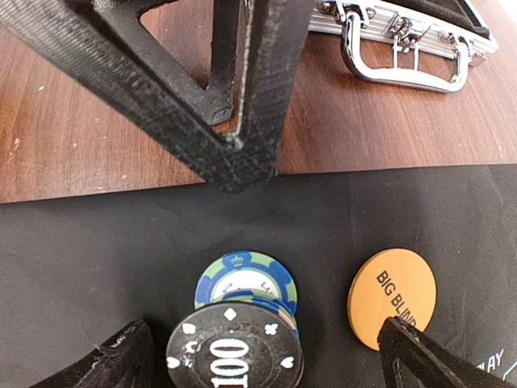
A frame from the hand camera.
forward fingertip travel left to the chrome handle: 9 cm
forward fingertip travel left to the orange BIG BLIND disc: 2 cm
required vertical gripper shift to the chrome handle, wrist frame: 9 cm up
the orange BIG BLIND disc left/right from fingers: 6 cm right
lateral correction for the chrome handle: 9 cm right
